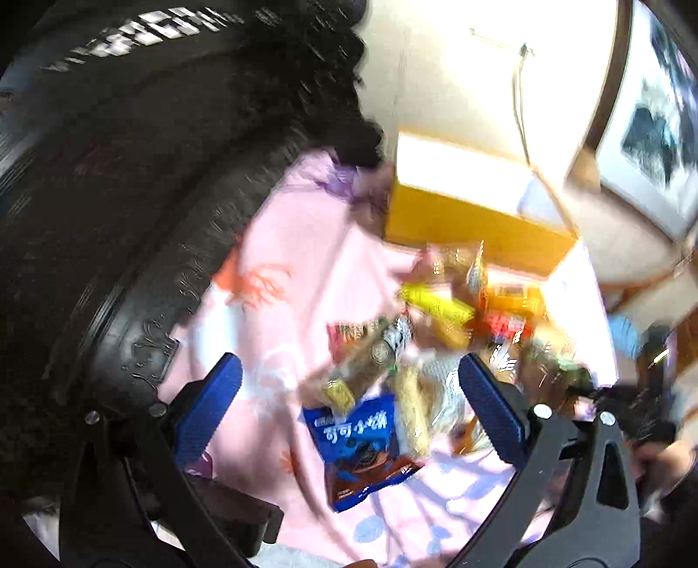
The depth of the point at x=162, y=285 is 241 millimeters.
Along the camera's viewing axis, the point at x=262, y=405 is 262 millimeters out.
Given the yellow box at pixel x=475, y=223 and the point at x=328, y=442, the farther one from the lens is the yellow box at pixel x=475, y=223.
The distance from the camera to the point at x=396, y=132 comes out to 562 millimeters.
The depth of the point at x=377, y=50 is 413 millimeters.
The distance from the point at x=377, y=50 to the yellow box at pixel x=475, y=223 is 427 millimeters.
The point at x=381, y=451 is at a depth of 211 millimeters.
